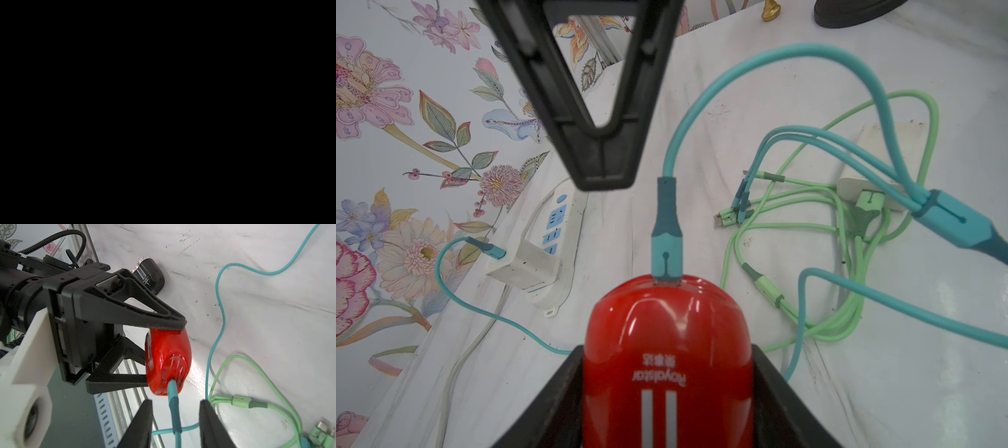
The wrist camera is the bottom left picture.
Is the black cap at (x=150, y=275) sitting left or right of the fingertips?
Left
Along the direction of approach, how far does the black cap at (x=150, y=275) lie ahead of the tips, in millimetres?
~248 millimetres
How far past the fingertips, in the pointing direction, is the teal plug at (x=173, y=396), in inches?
~0.8 inches
